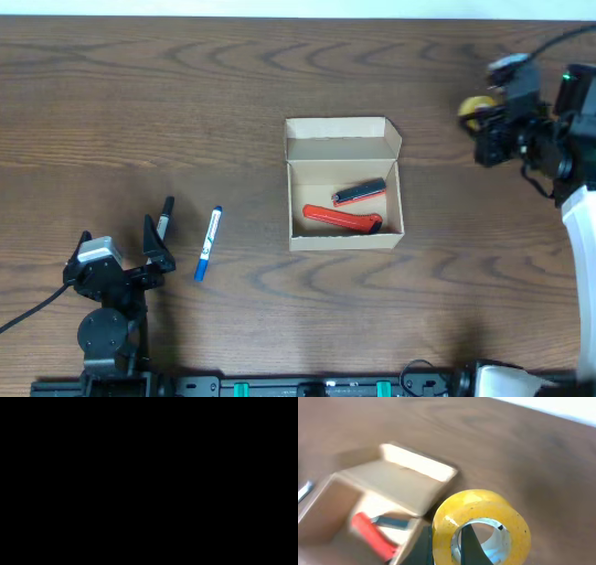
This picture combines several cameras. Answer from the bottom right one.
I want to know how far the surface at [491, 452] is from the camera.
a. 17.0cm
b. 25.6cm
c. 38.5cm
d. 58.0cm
c
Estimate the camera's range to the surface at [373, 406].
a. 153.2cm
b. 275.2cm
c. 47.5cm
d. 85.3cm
c
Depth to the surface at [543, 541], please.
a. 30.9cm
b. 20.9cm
a
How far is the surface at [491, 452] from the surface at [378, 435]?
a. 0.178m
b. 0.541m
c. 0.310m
c
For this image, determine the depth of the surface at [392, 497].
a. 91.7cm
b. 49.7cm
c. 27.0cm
c
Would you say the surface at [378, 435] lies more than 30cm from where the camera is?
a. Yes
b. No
a
